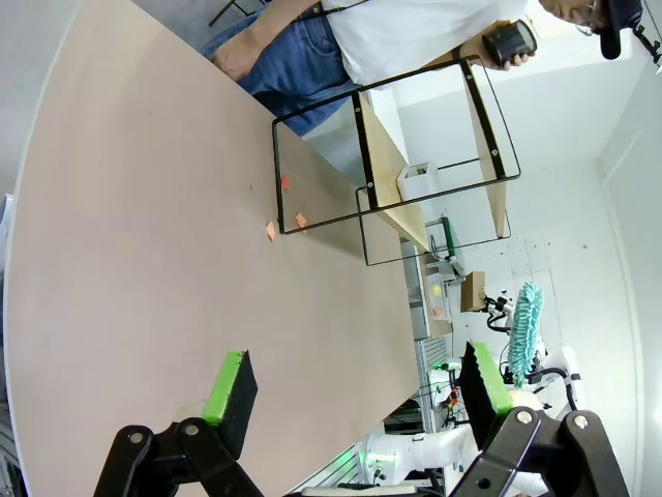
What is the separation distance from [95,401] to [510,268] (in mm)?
3313

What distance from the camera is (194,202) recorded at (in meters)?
0.41

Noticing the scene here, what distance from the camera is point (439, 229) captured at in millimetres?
2633

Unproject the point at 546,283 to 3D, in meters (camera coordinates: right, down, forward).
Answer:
(1.863, 0.250, 2.876)

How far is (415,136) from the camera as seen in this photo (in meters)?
2.38

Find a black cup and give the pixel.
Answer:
(509, 44)

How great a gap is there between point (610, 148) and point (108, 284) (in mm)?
3308

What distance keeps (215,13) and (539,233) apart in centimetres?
298.1

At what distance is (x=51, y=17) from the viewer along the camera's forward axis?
0.23m

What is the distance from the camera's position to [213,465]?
0.08 m

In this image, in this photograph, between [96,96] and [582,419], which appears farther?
[96,96]

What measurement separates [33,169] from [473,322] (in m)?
3.32

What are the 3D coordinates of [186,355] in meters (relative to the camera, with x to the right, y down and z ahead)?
(-0.147, 0.103, 0.352)

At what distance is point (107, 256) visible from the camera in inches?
11.31

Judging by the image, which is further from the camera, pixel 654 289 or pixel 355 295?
pixel 654 289

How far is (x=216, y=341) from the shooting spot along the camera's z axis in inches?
15.64

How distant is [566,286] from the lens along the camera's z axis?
9.158ft
